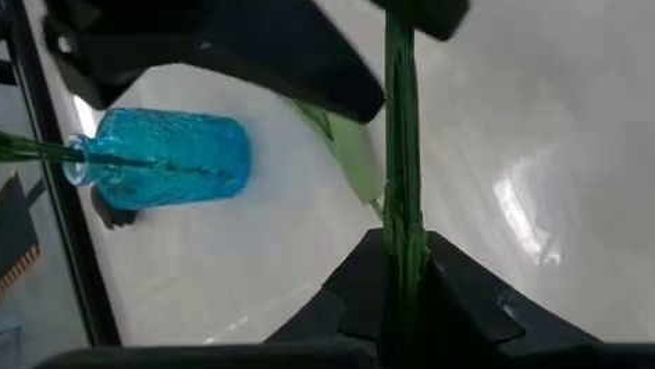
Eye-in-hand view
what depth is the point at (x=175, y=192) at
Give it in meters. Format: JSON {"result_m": 0.292}
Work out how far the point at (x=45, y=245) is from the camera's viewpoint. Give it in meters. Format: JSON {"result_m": 2.415}
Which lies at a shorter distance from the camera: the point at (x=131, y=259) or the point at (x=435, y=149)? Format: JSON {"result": "point at (x=435, y=149)"}
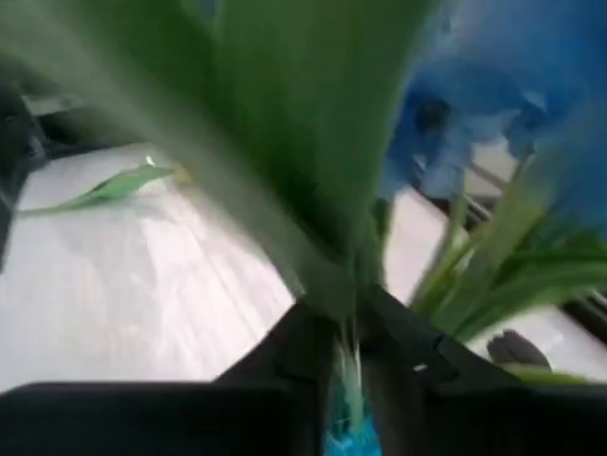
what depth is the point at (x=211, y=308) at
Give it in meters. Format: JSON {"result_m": 0.349}
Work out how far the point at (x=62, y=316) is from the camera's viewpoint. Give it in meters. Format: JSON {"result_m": 0.340}
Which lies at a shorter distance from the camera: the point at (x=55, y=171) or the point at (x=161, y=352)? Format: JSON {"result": "point at (x=161, y=352)"}
